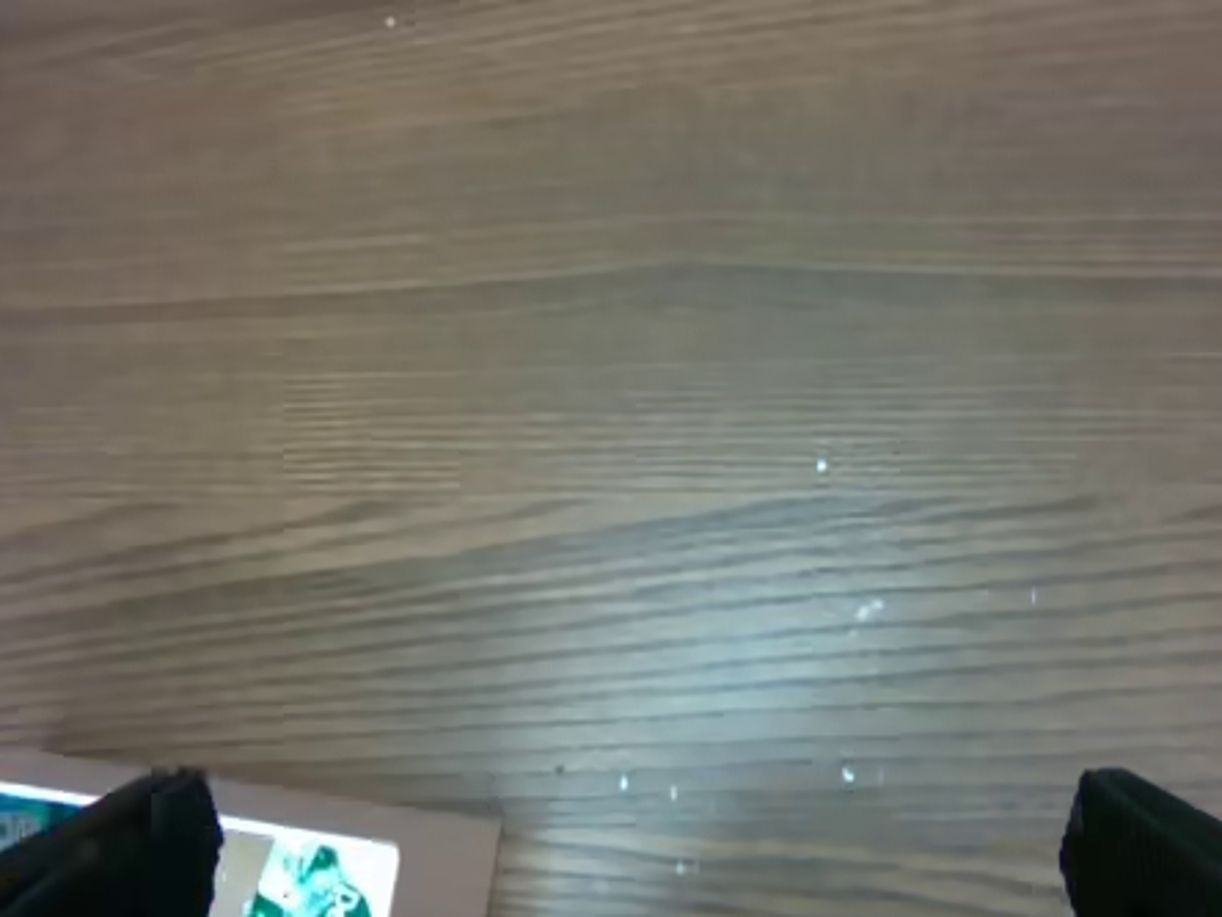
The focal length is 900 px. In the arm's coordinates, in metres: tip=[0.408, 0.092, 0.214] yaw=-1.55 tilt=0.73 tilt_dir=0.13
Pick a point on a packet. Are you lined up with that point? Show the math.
Packet: at (306, 910)
Going straight down, the gripper lands at: (692, 780)
Error right in the image ≈ -0.121 m
Error up in the image ≈ -0.039 m
Image right, in the arm's axes = (cos(yaw), sin(yaw)) = (cos(-1.55), sin(-1.55)) = (0.021, -1.000)
Image up, in the arm's axes = (-sin(yaw), cos(yaw)) = (1.000, 0.021)
Move = error right * image right + error up * image up = -0.121 * (0.021, -1.000) + (-0.039) * (1.000, 0.021) = (-0.042, 0.120) m
Target = tip + move = (0.408, 0.092) + (-0.042, 0.120) = (0.366, 0.212) m
Distance to move = sqrt((-0.042)^2 + 0.120^2) = 0.127 m
Lined up (within 0.02 m)? 0.127 >= 0.02, so no
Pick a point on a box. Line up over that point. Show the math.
Box: at (416, 888)
Going straight down, the gripper lands at: (692, 780)
Error right in the image ≈ -0.069 m
Error up in the image ≈ -0.026 m
Image right, in the arm's axes = (cos(yaw), sin(yaw)) = (cos(-1.55), sin(-1.55)) = (0.021, -1.000)
Image up, in the arm's axes = (-sin(yaw), cos(yaw)) = (1.000, 0.021)
Move = error right * image right + error up * image up = -0.069 * (0.021, -1.000) + (-0.026) * (1.000, 0.021) = (-0.027, 0.068) m
Target = tip + move = (0.408, 0.092) + (-0.027, 0.068) = (0.381, 0.160) m
Distance to move = sqrt((-0.027)^2 + 0.068^2) = 0.073 m
Lined up to begin with (within 0.02 m)? 0.073 >= 0.02, so no
